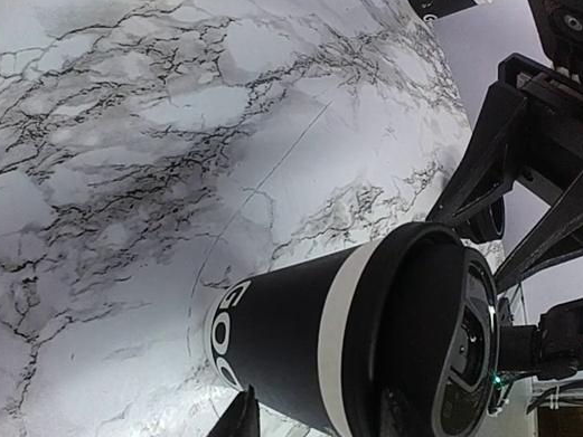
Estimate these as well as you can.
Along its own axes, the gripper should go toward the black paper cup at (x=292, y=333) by 0.9 cm to the left and 0.1 cm up.
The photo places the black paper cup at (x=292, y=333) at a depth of 12.0 cm.
